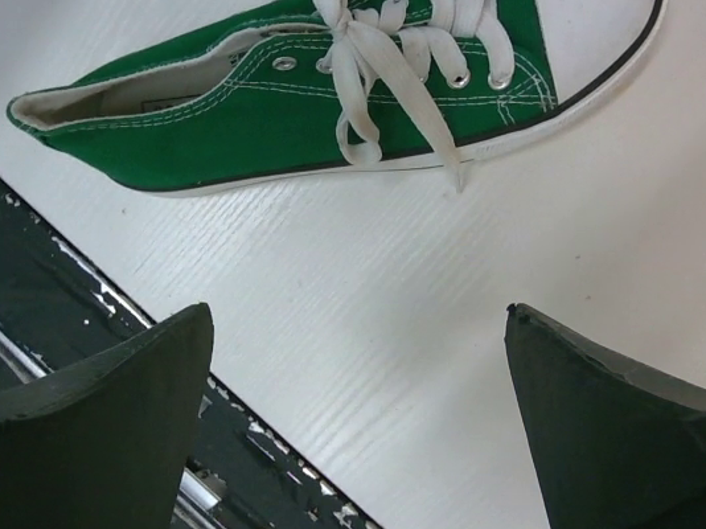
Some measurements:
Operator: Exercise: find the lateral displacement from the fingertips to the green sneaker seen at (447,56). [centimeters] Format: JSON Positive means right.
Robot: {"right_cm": 3.4}
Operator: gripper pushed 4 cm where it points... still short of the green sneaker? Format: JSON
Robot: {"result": true}
